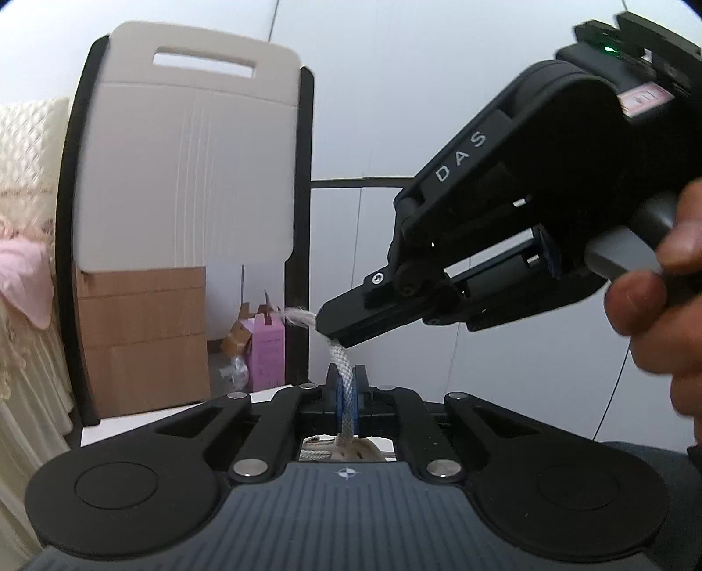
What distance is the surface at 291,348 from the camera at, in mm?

About 479 millimetres.

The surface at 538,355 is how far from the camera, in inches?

Estimated at 21.4 inches.

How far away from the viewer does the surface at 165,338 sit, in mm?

Looks like 851 millimetres.

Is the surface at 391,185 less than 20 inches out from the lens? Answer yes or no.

no

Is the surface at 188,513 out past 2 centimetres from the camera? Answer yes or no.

yes

